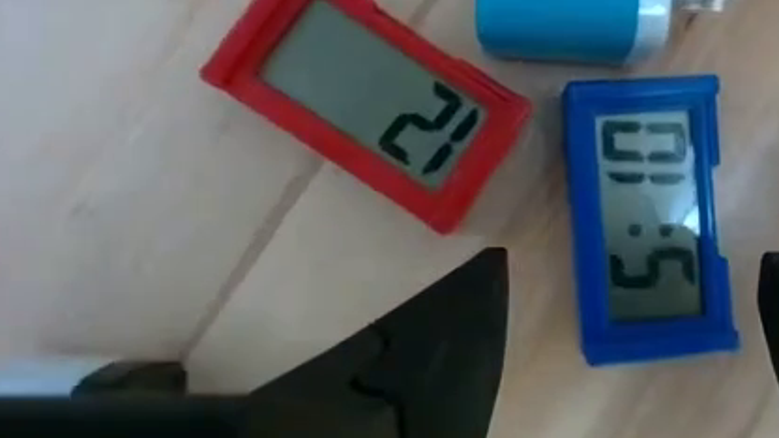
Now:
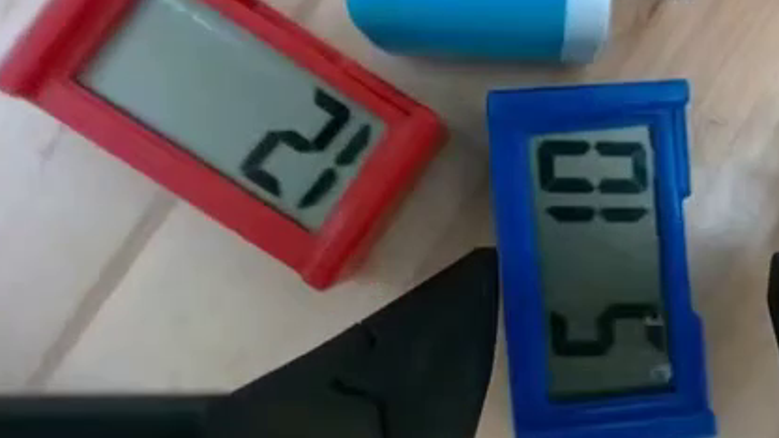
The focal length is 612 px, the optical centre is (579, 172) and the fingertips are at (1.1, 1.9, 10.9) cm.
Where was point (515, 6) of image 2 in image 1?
[593, 19]
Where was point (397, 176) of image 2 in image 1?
[498, 150]
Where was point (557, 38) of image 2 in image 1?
[626, 45]
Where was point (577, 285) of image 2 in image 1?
[631, 232]
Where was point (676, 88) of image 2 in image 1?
[710, 82]
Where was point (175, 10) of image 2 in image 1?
[329, 22]
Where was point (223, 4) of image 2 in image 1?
[367, 17]
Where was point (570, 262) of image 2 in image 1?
[625, 215]
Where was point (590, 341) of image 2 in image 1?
[641, 276]
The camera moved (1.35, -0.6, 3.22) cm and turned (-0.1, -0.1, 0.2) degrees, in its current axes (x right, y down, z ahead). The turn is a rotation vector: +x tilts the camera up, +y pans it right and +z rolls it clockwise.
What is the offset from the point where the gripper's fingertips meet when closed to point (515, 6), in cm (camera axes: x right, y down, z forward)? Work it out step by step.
Same point in image 1: (593, 19)
Lens distortion: small
Corrected for the turn = (593, 19) rotated by (0.1, 0.1, -0.2) degrees = (594, 18)
Shift in x = 594 − 515 = 79 px
Pixels from centre = 594 − 579 = 15 px
Depth = (focal length × move right − pixels from centre × move ahead) ÷ shift = (612 × 1.35 − 15 × 3.22) ÷ 79 = (826.2 − 48.3) ÷ 79 = 777.9 ÷ 79 = 9.8 cm
Right of the camera = (x − centre x) × depth ÷ focal length = (515 − 579) × 9.8 ÷ 612 = -1.0 cm
Down from the camera = (y − centre y) × depth ÷ focal length = (6 − 172) × 9.8 ÷ 612 = -2.7 cm
From the fingertips = (right, down, depth) − fingertips = (-1.0, -2.7, 9.8) − (1.1, 1.9, 10.9) = (-2.1, -4.6, -1.1) cm
Is that point where the fingertips would close? no
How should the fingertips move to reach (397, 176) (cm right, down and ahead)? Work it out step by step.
Same point in image 1: (498, 150)
Lens distortion: small
Corrected for the turn = (498, 150) rotated by (0.1, 0.1, -0.2) degrees = (499, 149)
Shift in x = 499 − 397 = 102 px
Pixels from centre = 499 − 579 = -80 px
Depth = (focal length × move right − pixels from centre × move ahead) ÷ shift = (612 × 1.35 − (-80) × 3.22) ÷ 102 = (826.2 − (-257.6)) ÷ 102 = 1083.8 ÷ 102 = 10.6 cm
Right of the camera = (x − centre x) × depth ÷ focal length = (397 − 579) × 10.6 ÷ 612 = -3.2 cm
Down from the camera = (y − centre y) × depth ÷ focal length = (176 − 172) × 10.6 ÷ 612 = 0.1 cm
From the fingertips = (right, down, depth) − fingertips = (-3.2, 0.1, 10.6) − (1.1, 1.9, 10.9) = (-4.3, -1.8, -0.3) cm
Is that point where the fingertips would close? maybe
